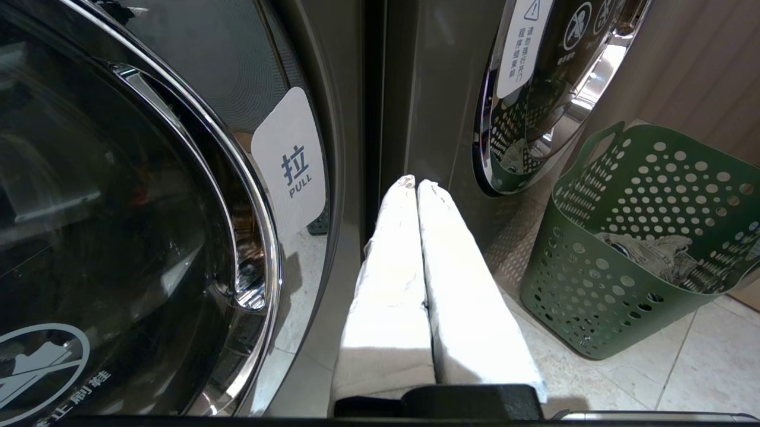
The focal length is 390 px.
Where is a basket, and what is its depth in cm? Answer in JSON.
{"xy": [594, 284], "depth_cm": 62.0}
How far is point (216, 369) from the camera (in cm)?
29.2
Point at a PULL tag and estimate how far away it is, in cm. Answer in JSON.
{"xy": [289, 160], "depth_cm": 23.5}
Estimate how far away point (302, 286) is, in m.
0.313
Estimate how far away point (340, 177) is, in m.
0.299
